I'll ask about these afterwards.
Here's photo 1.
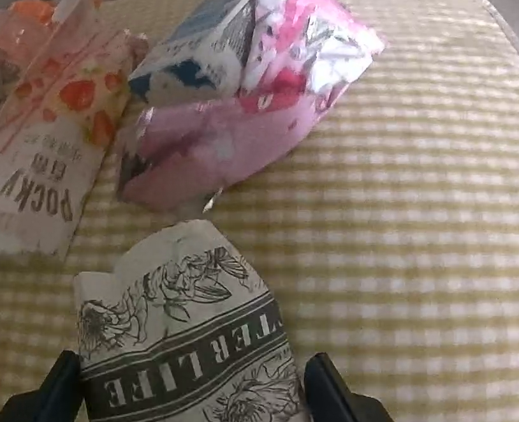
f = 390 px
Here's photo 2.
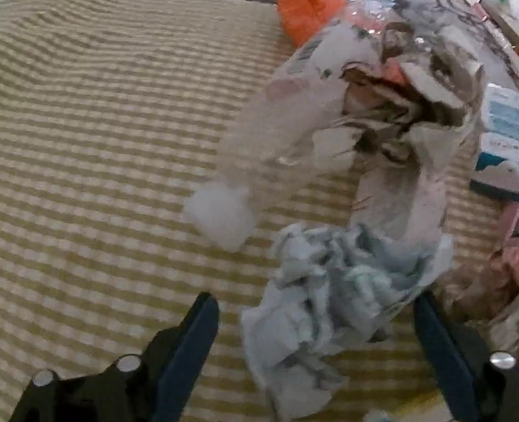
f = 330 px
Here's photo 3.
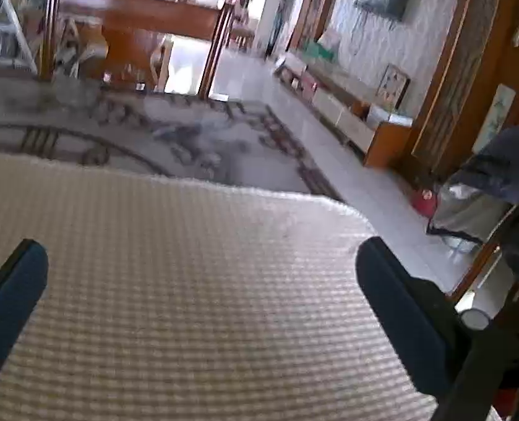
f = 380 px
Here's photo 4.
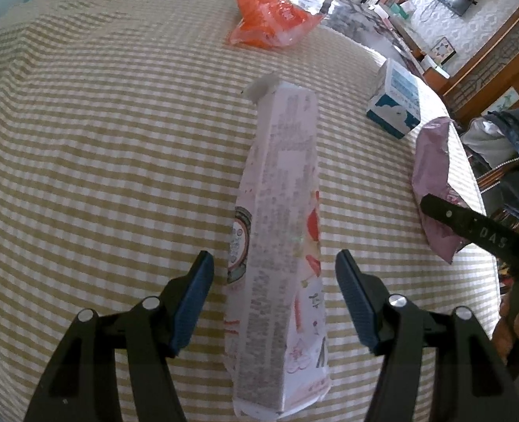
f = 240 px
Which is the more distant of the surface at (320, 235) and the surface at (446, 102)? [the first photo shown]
The surface at (446, 102).
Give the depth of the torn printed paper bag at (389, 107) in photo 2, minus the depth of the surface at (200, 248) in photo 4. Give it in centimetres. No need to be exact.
-2 cm.
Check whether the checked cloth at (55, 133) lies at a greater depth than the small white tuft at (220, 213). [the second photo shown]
Yes.
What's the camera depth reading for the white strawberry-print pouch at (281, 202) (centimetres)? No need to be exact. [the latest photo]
10 cm.
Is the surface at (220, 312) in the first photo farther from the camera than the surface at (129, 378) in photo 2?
Yes.
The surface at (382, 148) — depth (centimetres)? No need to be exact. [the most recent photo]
21 cm.
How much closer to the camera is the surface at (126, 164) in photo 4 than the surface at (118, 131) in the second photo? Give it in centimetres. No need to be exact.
5 cm.
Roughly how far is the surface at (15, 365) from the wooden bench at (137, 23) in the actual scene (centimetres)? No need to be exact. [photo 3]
71 cm.
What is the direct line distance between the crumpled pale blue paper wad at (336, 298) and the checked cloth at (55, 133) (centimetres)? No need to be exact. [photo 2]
20 cm.
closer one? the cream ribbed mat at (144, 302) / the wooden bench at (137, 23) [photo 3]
The cream ribbed mat.
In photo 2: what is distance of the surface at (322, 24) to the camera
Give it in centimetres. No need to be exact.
22 cm.
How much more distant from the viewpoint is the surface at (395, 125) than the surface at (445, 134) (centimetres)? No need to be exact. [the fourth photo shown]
4 cm.
